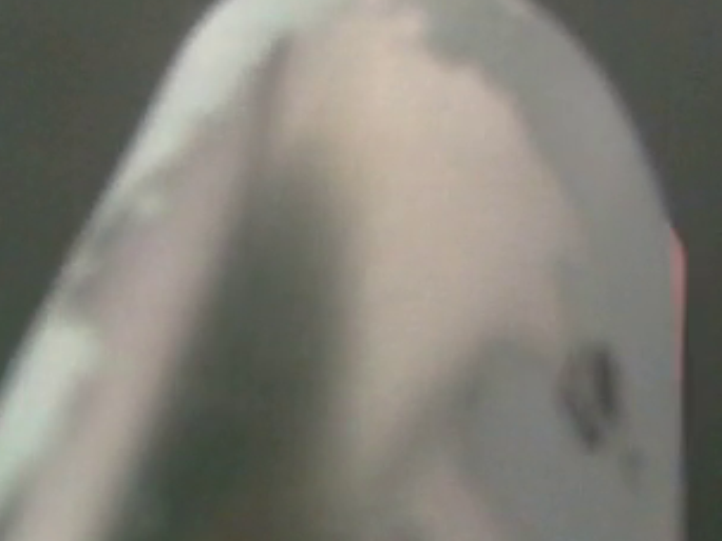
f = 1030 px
more remote of pixel (108, 169) and pixel (685, 281): Pixel (108, 169)
pixel (115, 79) / pixel (685, 281) distance: 296 millimeters
pixel (115, 79) camera range: 518 millimeters
estimated depth of pixel (15, 352): 430 millimeters
